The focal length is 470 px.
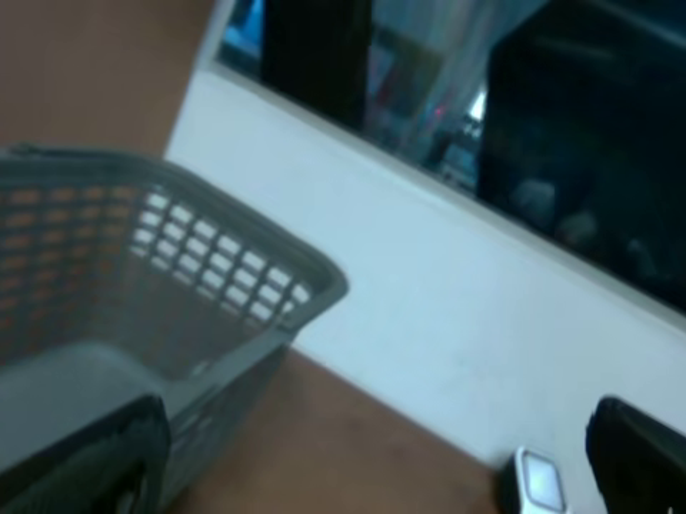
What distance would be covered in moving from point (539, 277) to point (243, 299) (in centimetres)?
45.1

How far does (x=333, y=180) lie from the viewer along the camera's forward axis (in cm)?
71.7

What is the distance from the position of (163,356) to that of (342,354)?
0.342 metres

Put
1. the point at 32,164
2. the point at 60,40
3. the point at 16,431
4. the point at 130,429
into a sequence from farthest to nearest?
the point at 60,40 → the point at 16,431 → the point at 32,164 → the point at 130,429

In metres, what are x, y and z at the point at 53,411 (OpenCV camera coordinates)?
(-0.266, 0.143, 0.443)

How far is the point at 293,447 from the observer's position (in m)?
0.620

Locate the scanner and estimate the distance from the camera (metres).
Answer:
(538, 483), 0.612 metres

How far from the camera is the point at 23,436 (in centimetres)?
41.2

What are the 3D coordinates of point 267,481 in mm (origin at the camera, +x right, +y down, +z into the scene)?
(-89, 268, 557)

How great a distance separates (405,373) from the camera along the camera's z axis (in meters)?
0.772

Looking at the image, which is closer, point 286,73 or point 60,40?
point 60,40

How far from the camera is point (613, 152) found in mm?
616

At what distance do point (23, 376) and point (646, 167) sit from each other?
77.5 centimetres

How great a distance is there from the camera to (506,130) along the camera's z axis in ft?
2.117

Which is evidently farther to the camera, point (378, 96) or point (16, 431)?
point (378, 96)

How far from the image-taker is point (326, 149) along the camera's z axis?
70.8 centimetres

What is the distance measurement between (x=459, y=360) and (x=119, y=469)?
0.713 meters

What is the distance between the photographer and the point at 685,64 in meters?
0.570
